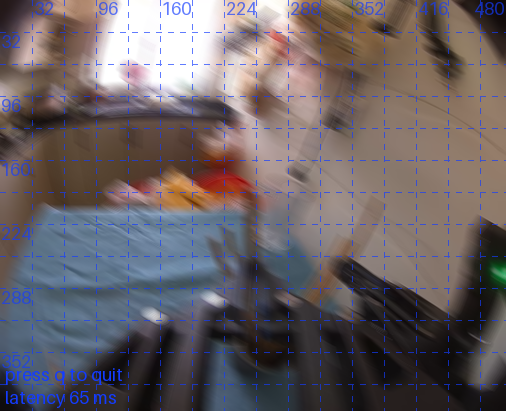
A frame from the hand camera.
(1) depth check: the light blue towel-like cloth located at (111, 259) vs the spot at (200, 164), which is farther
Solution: The spot at (200, 164).
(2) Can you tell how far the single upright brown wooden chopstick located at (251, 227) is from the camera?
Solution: 124 millimetres.
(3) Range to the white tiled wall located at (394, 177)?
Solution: 339 millimetres.
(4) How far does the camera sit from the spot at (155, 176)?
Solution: 1292 millimetres.
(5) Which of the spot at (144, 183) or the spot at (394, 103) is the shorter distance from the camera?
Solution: The spot at (394, 103).
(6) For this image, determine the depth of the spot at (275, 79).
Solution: 487 millimetres.
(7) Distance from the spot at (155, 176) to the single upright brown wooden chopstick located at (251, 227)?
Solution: 1391 millimetres.
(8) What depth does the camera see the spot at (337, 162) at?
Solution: 499 millimetres.
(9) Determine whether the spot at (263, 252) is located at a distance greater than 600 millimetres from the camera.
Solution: No.
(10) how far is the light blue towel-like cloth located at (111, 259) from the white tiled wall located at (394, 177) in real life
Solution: 613 millimetres.
